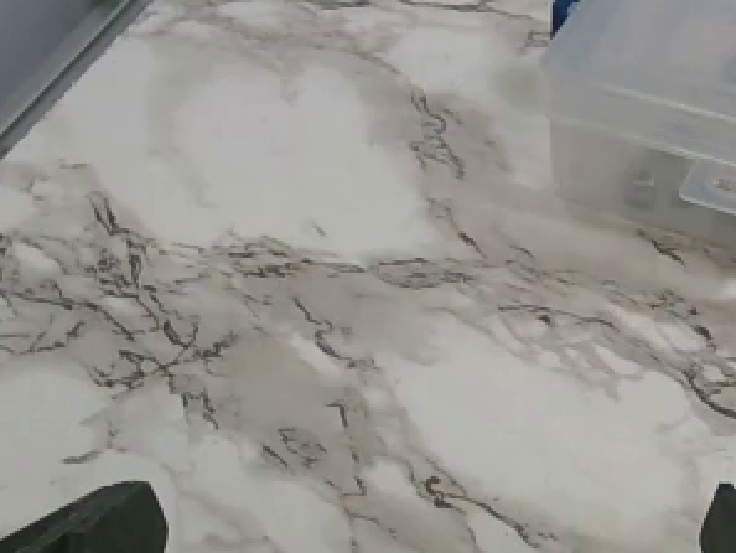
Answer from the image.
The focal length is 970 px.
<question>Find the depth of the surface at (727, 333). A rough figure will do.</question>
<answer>Around 9 in</answer>
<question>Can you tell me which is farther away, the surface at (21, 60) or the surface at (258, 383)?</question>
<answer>The surface at (21, 60)</answer>
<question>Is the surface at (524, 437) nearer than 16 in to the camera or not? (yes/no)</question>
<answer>Yes</answer>
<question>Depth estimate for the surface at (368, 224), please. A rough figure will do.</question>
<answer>Around 11 in</answer>
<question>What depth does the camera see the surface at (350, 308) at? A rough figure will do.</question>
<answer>Around 10 in</answer>
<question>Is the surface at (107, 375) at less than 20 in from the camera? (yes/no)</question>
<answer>Yes</answer>
